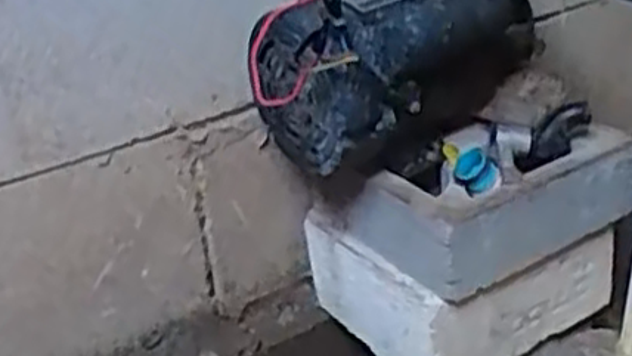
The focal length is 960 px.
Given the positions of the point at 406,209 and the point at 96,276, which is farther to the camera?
the point at 96,276

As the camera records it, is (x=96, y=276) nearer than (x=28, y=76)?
No

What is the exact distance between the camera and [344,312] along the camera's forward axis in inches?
33.48

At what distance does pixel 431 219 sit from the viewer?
697mm

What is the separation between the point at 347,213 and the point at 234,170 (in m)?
0.103

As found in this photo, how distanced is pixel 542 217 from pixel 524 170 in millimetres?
39

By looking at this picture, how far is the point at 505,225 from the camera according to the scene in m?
0.705

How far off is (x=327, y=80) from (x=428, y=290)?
17.7cm

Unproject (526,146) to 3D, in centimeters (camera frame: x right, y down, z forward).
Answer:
(16.5, -2.4, 74.6)

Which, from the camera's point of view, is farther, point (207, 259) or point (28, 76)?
point (207, 259)

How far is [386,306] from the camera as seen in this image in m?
0.775

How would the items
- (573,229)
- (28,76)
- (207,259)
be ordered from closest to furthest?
(28,76) < (573,229) < (207,259)

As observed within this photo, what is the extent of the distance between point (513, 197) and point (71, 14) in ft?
1.133

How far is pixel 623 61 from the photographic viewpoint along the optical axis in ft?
3.008

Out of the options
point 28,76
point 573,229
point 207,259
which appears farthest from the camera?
point 207,259

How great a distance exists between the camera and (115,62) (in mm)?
731

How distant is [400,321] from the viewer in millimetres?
761

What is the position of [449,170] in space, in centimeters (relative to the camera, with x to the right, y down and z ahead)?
(10.5, -0.6, 75.5)

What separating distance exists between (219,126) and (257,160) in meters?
0.060

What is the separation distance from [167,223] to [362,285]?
169 millimetres

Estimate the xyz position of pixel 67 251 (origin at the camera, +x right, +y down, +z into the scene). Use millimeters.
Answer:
(-194, 58, 769)

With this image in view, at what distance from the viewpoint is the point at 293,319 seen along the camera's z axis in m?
0.899

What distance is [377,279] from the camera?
2.543 ft
